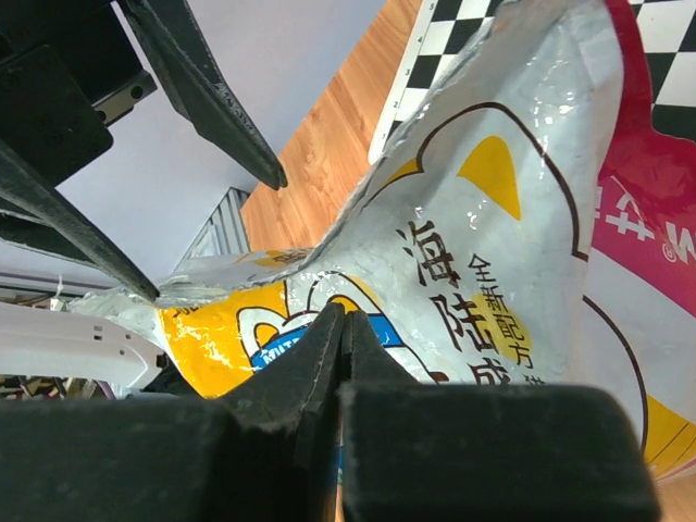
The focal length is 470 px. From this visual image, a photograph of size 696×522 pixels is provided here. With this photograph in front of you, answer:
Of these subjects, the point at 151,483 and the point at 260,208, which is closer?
the point at 151,483

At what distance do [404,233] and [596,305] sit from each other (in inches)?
2.61

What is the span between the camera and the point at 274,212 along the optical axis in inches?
26.50

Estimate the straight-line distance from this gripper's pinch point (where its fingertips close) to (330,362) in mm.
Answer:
53

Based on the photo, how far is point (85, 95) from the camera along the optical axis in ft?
0.656

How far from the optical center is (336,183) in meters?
0.576

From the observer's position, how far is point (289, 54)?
63.7 cm

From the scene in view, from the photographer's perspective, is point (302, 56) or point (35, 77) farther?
point (302, 56)

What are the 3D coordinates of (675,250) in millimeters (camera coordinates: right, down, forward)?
(120, -4, 166)

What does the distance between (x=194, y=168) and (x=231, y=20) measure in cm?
23.8

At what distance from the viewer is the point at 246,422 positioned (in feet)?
0.138

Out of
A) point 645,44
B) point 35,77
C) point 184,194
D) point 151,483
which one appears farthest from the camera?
point 184,194

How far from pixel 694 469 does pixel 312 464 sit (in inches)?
9.09

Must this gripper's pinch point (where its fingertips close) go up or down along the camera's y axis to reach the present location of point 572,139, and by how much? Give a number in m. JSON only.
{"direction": "up", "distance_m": 0.043}

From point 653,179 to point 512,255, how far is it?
97mm

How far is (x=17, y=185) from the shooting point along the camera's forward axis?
0.143 meters

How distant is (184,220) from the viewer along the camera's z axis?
80.9 centimetres

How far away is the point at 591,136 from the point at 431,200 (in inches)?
2.02

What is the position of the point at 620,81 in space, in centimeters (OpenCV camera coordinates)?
(5.6, -3.7, 9.3)

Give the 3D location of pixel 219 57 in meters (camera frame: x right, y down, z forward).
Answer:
(-0.168, -0.266, 0.610)

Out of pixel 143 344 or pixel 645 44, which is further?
pixel 143 344

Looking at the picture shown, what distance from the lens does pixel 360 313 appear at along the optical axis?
0.134 m

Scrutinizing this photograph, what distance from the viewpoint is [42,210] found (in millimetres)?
146

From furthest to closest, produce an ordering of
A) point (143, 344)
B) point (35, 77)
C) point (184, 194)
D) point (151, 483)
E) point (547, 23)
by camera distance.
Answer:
point (184, 194)
point (143, 344)
point (35, 77)
point (547, 23)
point (151, 483)

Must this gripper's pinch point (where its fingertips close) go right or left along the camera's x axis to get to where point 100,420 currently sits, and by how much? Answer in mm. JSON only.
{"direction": "left", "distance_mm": 17}

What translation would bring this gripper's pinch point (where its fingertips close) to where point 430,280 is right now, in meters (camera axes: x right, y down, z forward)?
(0.029, -0.011, 0.009)

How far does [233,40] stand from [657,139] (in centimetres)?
56.2
